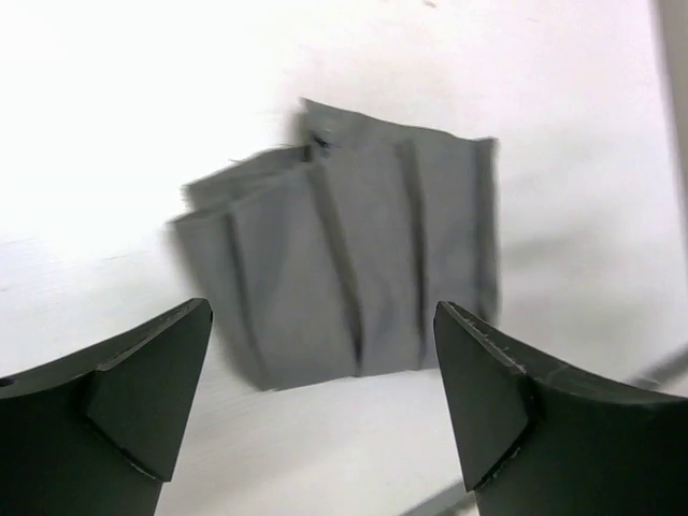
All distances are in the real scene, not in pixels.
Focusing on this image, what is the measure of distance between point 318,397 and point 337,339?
5.3cm

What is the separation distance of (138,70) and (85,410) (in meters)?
0.299

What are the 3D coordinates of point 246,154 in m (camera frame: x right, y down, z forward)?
(-0.071, -0.086, 0.337)

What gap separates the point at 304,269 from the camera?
1.174 ft

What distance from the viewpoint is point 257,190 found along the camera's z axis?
1.114 feet

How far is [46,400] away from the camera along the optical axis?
2.65 inches

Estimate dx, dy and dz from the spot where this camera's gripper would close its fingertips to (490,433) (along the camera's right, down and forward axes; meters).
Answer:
(0.041, 0.022, -0.054)

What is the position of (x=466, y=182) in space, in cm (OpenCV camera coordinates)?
(12.4, -7.6, 40.1)

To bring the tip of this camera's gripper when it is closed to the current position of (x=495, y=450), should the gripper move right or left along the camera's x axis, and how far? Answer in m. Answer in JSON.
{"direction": "right", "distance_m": 0.040}

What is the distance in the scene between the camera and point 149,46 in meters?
0.308

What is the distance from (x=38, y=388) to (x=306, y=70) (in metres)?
0.343

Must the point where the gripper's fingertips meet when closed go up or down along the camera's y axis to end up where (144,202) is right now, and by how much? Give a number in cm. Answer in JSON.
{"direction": "up", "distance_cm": 6.0}

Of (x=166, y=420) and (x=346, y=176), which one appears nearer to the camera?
(x=166, y=420)

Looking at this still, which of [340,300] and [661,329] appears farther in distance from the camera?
[661,329]

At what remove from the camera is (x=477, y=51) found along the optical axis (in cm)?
43.8

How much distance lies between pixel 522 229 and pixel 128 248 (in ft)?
1.295

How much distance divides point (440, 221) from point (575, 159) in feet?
0.747

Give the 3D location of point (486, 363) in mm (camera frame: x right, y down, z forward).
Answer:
(35, 24, 98)

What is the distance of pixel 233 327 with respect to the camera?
1.093ft

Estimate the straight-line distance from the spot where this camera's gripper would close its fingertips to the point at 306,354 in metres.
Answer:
0.219

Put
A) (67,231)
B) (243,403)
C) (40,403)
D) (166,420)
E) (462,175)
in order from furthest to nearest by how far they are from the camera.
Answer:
(462,175) → (243,403) → (67,231) → (166,420) → (40,403)

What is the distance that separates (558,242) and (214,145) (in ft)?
1.306

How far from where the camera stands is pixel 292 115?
0.353 metres

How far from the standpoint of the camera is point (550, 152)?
1.589ft

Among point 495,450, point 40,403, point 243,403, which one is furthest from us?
point 243,403

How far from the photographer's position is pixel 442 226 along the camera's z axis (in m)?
0.407

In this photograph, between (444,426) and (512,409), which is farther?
(444,426)
